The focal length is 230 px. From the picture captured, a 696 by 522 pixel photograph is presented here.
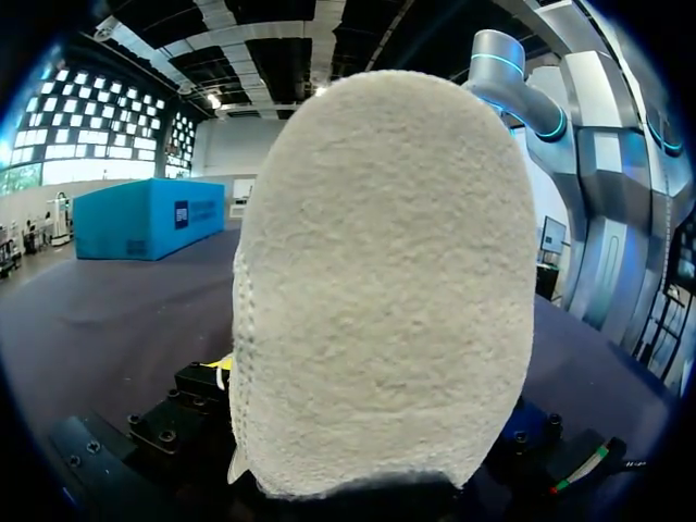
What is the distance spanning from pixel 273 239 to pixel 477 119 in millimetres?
51

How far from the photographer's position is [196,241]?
44.6cm

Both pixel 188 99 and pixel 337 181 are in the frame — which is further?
pixel 188 99

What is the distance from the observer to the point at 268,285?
4.2cm

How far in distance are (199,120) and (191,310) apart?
8067 millimetres

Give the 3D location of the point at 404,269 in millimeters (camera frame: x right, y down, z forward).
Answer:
(10, 0, 39)

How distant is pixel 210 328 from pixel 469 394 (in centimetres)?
18.2

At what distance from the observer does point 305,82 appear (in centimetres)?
475.3

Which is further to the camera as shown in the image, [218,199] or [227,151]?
[227,151]

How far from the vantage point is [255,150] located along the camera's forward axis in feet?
19.733

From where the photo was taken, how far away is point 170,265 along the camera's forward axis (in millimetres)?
280

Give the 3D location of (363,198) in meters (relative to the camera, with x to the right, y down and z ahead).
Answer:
(0.003, -0.012, 0.039)

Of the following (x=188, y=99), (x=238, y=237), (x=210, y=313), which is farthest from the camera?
(x=188, y=99)

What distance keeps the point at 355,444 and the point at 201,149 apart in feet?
25.553

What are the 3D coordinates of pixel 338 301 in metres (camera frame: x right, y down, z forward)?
(-0.001, 0.006, 0.039)

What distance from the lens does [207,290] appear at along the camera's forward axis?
0.223 meters

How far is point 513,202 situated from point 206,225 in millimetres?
598

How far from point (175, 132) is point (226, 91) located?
193.2 centimetres

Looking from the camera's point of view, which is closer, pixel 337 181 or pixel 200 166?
pixel 337 181

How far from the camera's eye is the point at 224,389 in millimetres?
58

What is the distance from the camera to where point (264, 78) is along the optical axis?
3.985 m

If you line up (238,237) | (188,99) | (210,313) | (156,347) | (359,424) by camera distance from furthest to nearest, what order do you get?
(188,99) > (238,237) > (210,313) > (156,347) > (359,424)

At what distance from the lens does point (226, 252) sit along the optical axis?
0.381 metres
